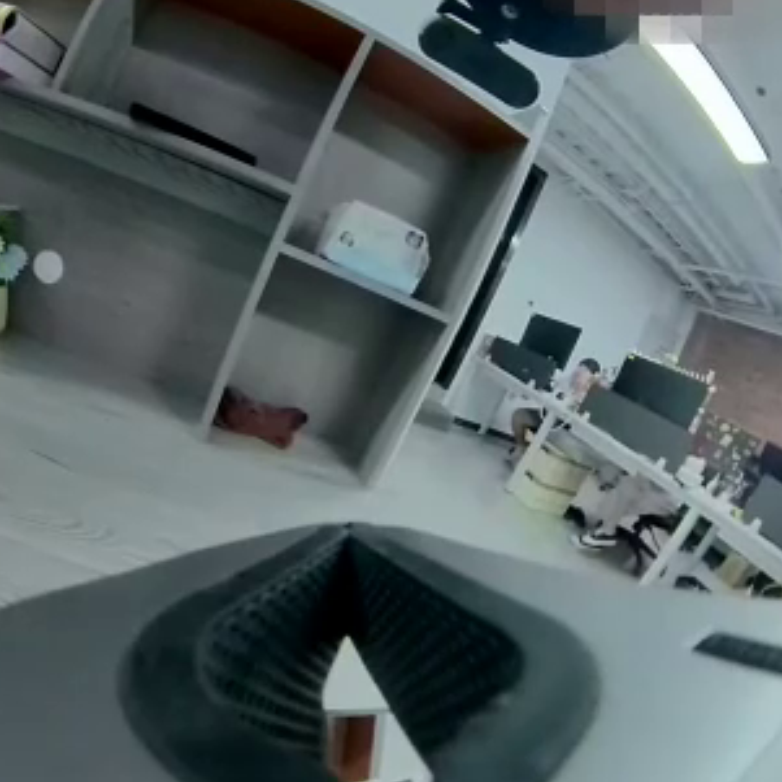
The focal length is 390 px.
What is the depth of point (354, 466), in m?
0.593
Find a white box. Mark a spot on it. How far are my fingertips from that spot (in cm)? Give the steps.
Where the fingertips would meet: pixel (367, 519), depth ≈ 11.0 cm
White box: pixel (375, 242), depth ≈ 49.0 cm
Ahead = object depth - fingertip depth = 49.0 - 11.0 = 38.0 cm
Right of the fingertips ≈ 3.7 cm
Down from the fingertips ≈ -17.7 cm
Straight-line distance = sqrt(ahead^2 + right^2 + down^2) = sqrt(38.0^2 + 3.7^2 + (-17.7)^2) = 42.1 cm
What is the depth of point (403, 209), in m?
0.567
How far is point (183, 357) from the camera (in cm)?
56.1
